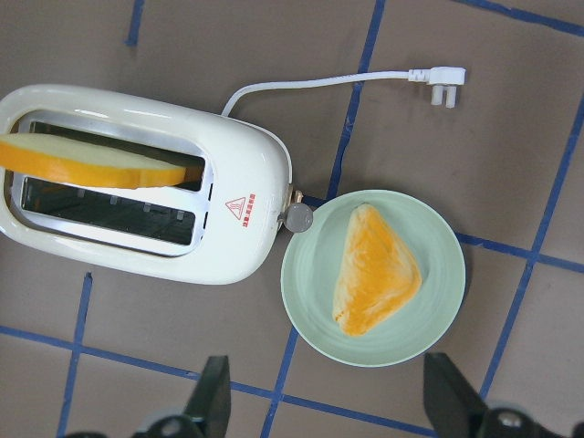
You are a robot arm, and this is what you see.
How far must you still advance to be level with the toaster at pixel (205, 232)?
15.6 centimetres
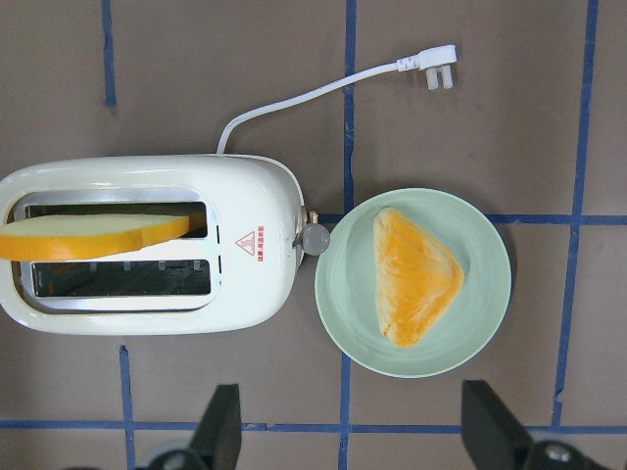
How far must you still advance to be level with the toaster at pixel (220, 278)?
16.7 centimetres
